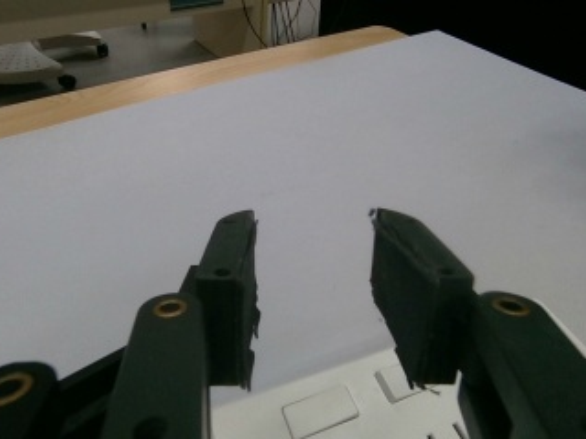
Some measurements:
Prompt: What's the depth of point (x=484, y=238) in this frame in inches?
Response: 11.2

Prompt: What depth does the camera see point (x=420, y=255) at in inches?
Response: 3.3

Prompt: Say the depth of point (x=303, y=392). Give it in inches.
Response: 6.6

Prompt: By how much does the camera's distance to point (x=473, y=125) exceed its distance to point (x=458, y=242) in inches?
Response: 4.7

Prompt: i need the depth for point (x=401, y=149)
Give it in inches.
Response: 14.0

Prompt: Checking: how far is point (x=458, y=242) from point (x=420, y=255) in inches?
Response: 8.4

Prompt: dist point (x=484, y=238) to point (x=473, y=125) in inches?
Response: 6.4

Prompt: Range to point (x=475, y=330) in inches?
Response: 2.8

